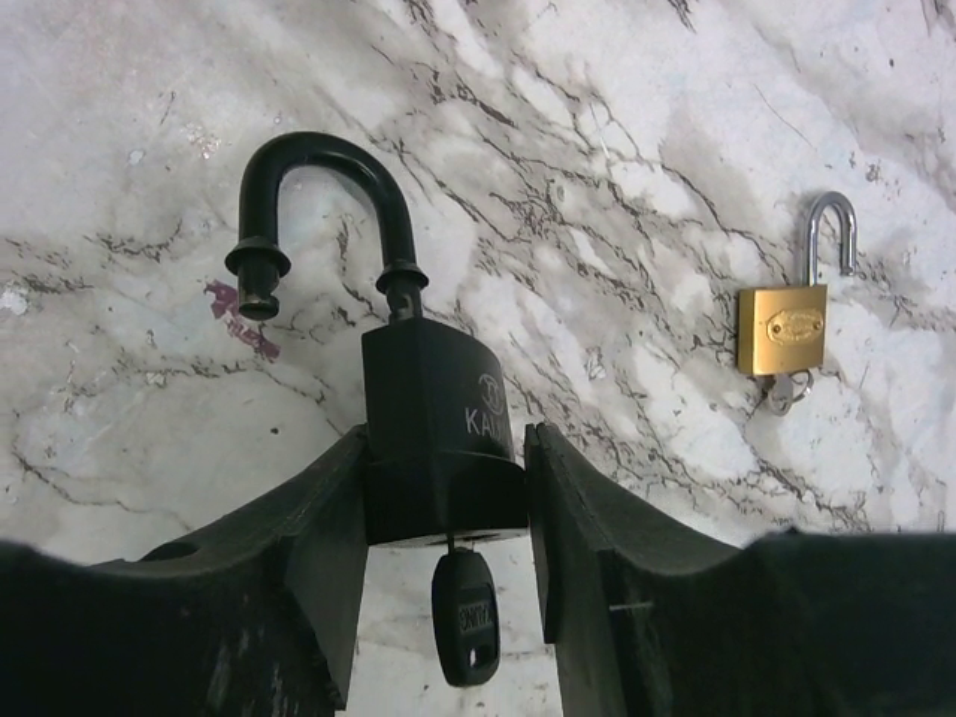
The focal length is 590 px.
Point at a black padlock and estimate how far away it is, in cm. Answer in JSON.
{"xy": [463, 586], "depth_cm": 12.0}
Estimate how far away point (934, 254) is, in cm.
25.3
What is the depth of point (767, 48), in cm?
20.5
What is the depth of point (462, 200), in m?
0.173
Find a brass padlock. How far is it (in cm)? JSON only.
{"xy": [781, 332], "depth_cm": 21.0}
